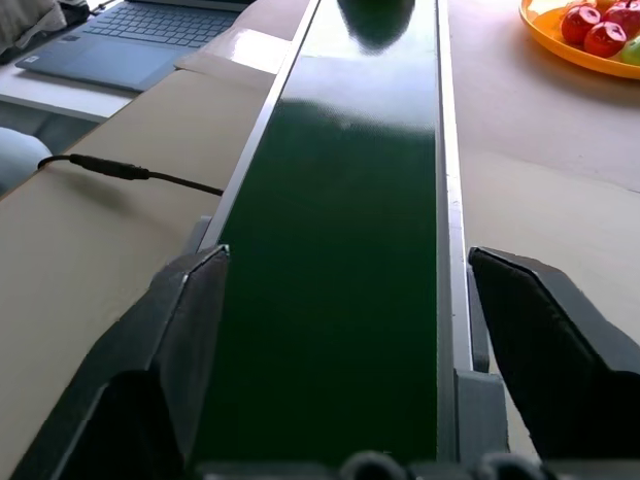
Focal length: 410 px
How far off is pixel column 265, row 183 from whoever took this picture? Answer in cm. 16.4 centimeters
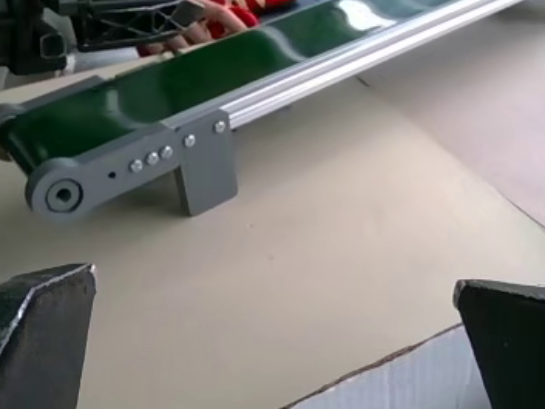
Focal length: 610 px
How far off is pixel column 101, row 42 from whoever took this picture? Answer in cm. 34.1 centimeters
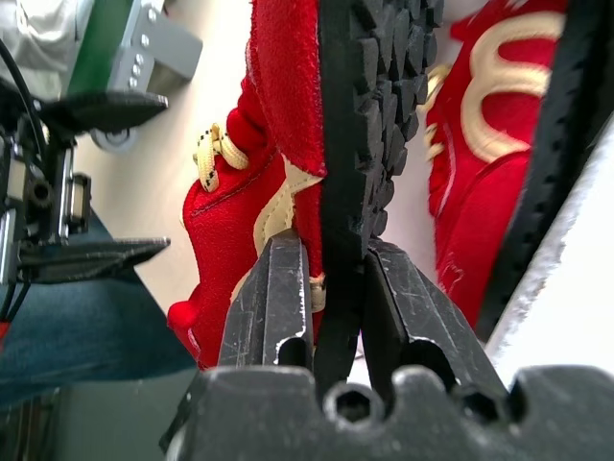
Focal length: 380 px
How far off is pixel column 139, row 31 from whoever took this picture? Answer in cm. 32.5 centimeters
